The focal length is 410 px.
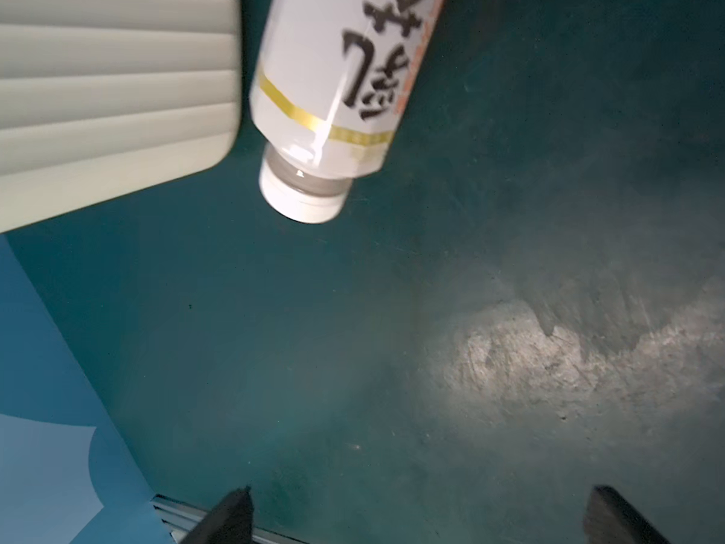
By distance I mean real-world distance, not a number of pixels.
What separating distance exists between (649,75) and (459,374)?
0.494ft

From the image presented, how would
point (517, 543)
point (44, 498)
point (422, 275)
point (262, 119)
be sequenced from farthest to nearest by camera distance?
point (44, 498) → point (517, 543) → point (422, 275) → point (262, 119)

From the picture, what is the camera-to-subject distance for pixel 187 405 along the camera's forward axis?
46.3 centimetres

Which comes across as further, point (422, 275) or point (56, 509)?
point (56, 509)

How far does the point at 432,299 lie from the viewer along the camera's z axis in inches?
8.30

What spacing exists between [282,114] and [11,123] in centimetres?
9.8

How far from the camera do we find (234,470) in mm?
451

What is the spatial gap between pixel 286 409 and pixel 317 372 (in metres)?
0.07

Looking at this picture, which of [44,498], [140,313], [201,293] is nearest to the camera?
[201,293]

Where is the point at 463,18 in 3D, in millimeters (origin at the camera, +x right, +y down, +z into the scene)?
(40, -92, 159)

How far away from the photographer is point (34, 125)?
0.17 metres

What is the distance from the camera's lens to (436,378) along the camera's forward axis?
0.747 ft

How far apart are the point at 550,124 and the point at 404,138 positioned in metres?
0.07

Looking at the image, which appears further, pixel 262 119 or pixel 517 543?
pixel 517 543

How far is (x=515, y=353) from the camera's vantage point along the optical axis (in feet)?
0.63

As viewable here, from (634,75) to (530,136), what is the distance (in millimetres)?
38

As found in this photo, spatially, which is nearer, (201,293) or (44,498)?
(201,293)

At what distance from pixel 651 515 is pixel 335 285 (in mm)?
199

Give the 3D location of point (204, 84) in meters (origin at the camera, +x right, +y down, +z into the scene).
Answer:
(-0.080, -0.089, 0.225)

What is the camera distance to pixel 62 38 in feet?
0.55

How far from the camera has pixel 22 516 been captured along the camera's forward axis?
0.71 m

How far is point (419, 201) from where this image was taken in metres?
0.20

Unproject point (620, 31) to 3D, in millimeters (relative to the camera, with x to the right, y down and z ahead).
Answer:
(87, -75, 130)
